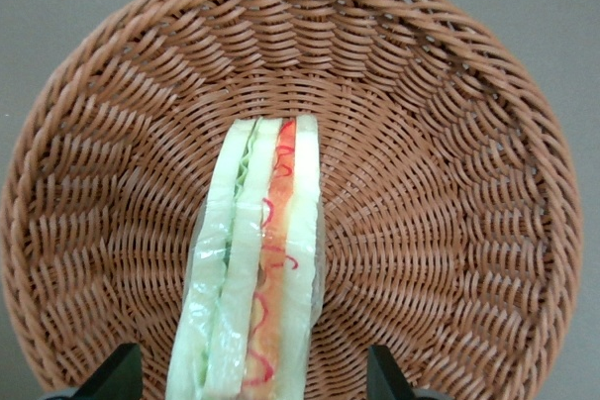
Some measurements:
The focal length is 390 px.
Q: Could the gripper sweep through the whole right half of the photo and hit the part of the basket at 442,183?
A: yes
Q: Is the horizontal gap from the basket at 442,183 to the left edge bigger than half the image width?
A: yes
